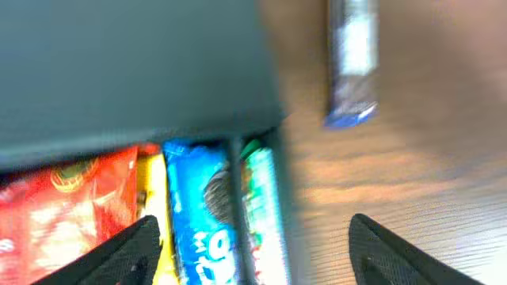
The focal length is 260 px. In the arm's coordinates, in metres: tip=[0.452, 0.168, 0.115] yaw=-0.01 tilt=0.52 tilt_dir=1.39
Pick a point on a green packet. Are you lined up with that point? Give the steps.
Green packet: pixel (261, 201)
Spot straight below the gripper: (239, 202)
Gap right in the picture ~ 0.017 m
Gap up in the picture ~ 0.000 m
Picture right, in the arm's axes = (cos(yaw), sin(yaw)) = (cos(-0.01), sin(-0.01)) = (1.000, -0.010)
Picture up, in the arm's axes = (-sin(yaw), cos(yaw)) = (0.010, 1.000)
Move = gap right * picture right + gap up * picture up = 0.017 * (1.000, -0.010) + 0.000 * (0.010, 1.000) = (0.017, 0.000) m
Goal = tip + move = (0.452, 0.168) + (0.017, 0.000) = (0.469, 0.168) m
Distance to move = sqrt(0.017**2 + 0.000**2) = 0.017 m
Lined up (within 0.02 m)? 0.017 < 0.02, so yes
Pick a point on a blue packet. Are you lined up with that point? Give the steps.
Blue packet: pixel (204, 218)
Spot straight below the gripper: (239, 202)
Gap right in the picture ~ -0.023 m
Gap up in the picture ~ -0.009 m
Picture right, in the arm's axes = (cos(yaw), sin(yaw)) = (cos(-0.01), sin(-0.01)) = (1.000, -0.010)
Picture up, in the arm's axes = (-sin(yaw), cos(yaw)) = (0.010, 1.000)
Move = gap right * picture right + gap up * picture up = -0.023 * (1.000, -0.010) + (-0.009) * (0.010, 1.000) = (-0.023, -0.009) m
Goal = tip + move = (0.452, 0.168) + (-0.023, -0.009) = (0.429, 0.159) m
Distance to move = sqrt((-0.023)**2 + (-0.009)**2) = 0.025 m
Lined up (within 0.02 m)? 0.025 >= 0.02, so no
